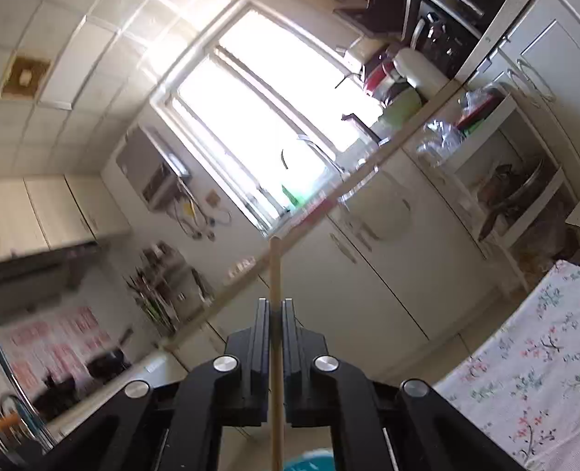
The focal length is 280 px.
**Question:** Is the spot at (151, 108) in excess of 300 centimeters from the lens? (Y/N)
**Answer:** N

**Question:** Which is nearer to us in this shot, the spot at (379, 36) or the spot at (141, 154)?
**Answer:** the spot at (379, 36)

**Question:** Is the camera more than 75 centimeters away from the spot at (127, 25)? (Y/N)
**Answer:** Y

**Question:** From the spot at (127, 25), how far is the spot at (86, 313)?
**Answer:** around 188 centimeters

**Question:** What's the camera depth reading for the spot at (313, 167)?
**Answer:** around 159 centimeters

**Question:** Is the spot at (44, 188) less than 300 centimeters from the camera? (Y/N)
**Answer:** Y

